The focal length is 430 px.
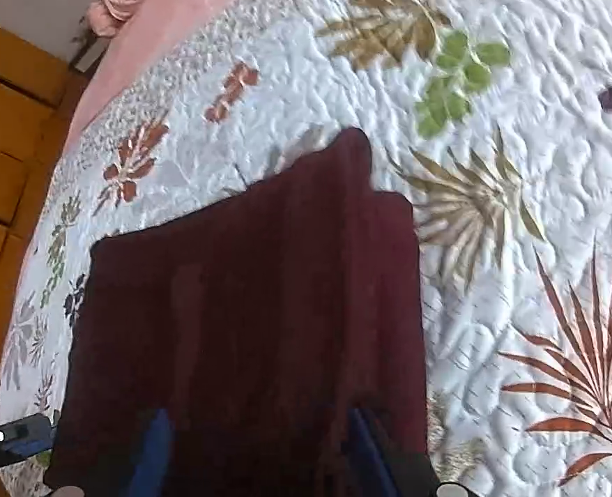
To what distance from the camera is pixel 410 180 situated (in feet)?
0.82

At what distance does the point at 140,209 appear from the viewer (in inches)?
18.22

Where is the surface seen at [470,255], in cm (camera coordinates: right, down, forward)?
(8.4, 0.2, 20.9)

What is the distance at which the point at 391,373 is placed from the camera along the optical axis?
182 millimetres

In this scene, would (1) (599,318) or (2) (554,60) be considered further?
(2) (554,60)

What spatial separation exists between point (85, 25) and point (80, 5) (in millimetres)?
413

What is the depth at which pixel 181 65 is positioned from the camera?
572 mm

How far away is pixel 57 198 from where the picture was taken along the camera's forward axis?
757mm

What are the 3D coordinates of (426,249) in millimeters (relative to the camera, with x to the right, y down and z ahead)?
(66, -1, 230)

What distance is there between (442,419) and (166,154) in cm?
41.7

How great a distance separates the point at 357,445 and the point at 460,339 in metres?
0.11

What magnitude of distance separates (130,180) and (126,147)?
0.301 ft

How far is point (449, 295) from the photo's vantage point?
209mm

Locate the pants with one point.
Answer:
(244, 343)

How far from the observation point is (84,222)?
1.889 feet

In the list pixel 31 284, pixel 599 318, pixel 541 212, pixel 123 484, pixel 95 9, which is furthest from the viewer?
pixel 95 9

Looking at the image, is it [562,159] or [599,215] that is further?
[562,159]

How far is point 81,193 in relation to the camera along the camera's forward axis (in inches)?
25.46
